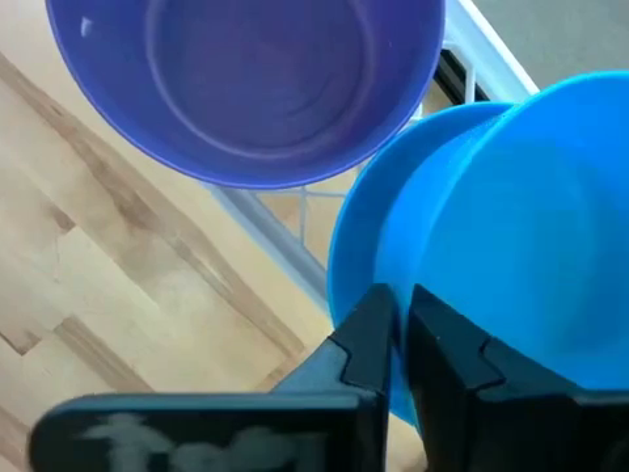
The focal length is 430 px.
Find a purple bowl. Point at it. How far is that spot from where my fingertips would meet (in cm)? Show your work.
Where the fingertips would meet: at (407, 307), depth ≈ 10.9 cm
Purple bowl: at (249, 80), depth ≈ 17.3 cm
Forward = object depth - fingertip depth = 17.3 - 10.9 = 6.4 cm
Right of the fingertips ≈ -5.8 cm
Down from the fingertips ≈ -8.1 cm
Total distance = sqrt(forward^2 + right^2 + down^2) = sqrt(6.4^2 + (-5.8)^2 + (-8.1)^2) = 11.8 cm
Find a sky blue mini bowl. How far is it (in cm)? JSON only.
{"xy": [577, 223], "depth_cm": 15.9}
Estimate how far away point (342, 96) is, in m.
0.181
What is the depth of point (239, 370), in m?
0.321
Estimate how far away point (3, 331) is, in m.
0.290
